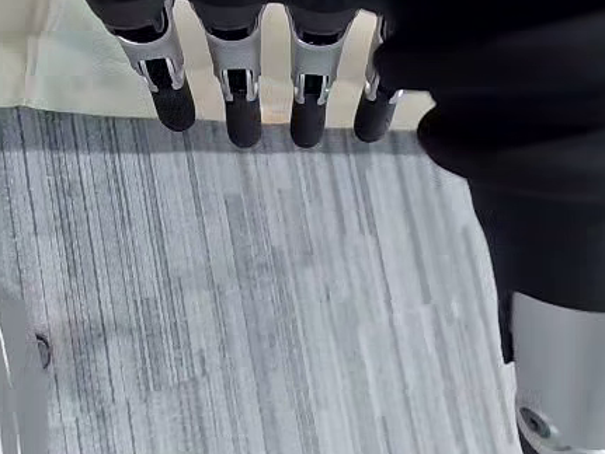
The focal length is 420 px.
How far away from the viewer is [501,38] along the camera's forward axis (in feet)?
0.161

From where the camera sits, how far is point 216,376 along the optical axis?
638 millimetres

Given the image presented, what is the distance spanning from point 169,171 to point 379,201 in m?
0.423

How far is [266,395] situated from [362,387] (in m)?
0.201

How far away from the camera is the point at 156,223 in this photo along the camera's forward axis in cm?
62.2

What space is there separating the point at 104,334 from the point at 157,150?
10.35 inches

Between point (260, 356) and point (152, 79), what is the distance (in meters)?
0.599

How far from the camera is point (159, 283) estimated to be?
612 mm

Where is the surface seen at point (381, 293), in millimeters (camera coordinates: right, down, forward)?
(155, 131, 838)

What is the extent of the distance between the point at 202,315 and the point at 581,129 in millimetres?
631

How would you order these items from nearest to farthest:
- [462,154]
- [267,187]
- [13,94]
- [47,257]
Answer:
[462,154], [13,94], [47,257], [267,187]

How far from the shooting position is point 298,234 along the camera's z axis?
2.490 ft

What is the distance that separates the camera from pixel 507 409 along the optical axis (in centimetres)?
98.2

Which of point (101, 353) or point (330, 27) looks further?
point (101, 353)

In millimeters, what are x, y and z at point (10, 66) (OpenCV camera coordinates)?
(-244, -136, 363)

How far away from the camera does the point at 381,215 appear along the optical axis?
0.863 meters

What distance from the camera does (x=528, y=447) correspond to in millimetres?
102

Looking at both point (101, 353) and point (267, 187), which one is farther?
point (267, 187)

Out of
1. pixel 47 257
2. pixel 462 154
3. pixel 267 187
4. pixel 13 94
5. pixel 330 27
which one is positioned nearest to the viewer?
pixel 462 154

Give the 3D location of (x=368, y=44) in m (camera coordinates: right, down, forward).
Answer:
(0.073, -0.204, 0.456)

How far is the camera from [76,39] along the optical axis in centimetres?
34.2

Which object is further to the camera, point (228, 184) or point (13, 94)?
point (228, 184)

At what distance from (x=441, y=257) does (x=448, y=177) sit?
0.196m
